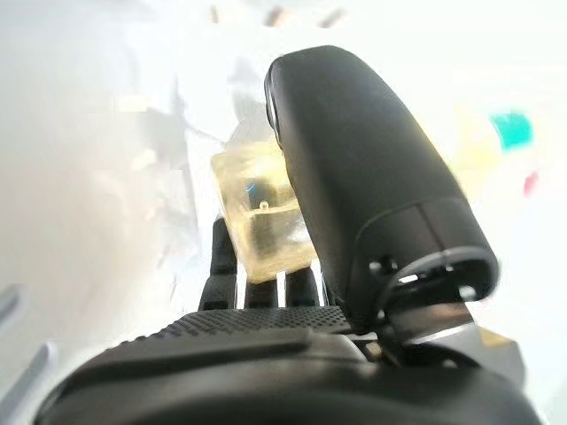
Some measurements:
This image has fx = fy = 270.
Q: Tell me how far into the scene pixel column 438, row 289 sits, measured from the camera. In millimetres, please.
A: 53 mm
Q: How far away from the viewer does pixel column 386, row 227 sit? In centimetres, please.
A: 4.8 cm
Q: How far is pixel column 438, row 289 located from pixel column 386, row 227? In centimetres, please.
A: 1.8 cm
